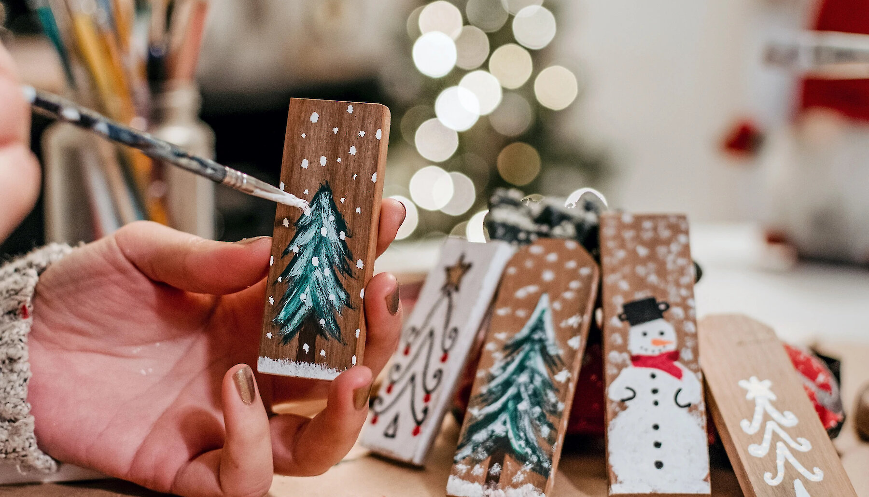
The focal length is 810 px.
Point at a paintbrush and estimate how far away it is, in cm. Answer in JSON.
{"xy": [156, 148], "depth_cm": 20.2}
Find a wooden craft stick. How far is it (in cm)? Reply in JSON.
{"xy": [325, 239], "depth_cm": 23.7}
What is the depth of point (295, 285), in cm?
23.7
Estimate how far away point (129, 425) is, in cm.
24.5
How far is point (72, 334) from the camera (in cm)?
25.3
